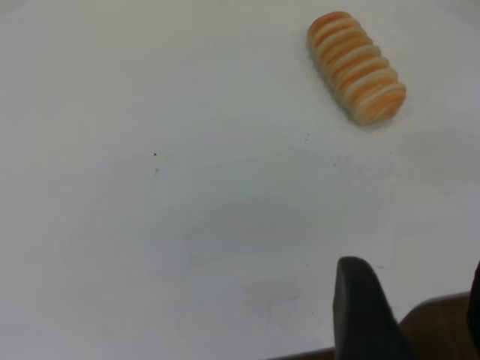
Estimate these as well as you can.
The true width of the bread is six centimetres.
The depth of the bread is forty-eight centimetres.
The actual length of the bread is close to fourteen centimetres.
